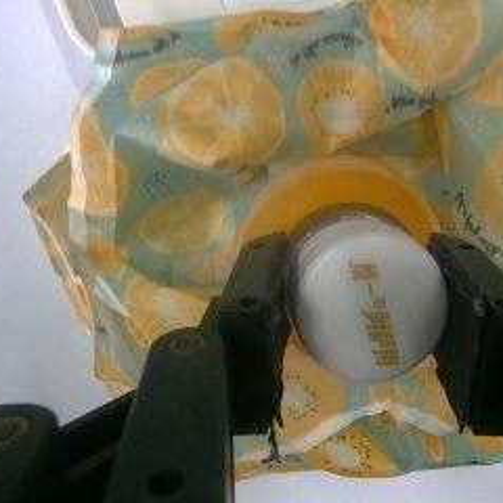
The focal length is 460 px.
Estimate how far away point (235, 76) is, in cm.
16.5
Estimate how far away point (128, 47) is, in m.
0.177
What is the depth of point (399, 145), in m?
0.235
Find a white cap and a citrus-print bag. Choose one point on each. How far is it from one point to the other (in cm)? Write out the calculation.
White cap: pixel (369, 298), depth: about 8.8 cm
Citrus-print bag: pixel (495, 101), depth: about 20.9 cm
Offset in the image plane: about 10.7 cm
Depth offset = 20.9 - 8.8 = 12.1 cm
Distance = sqrt(offset in the image plane^2 + depth offset^2) = sqrt(10.7^2 + 12.1^2) = 16.2 cm
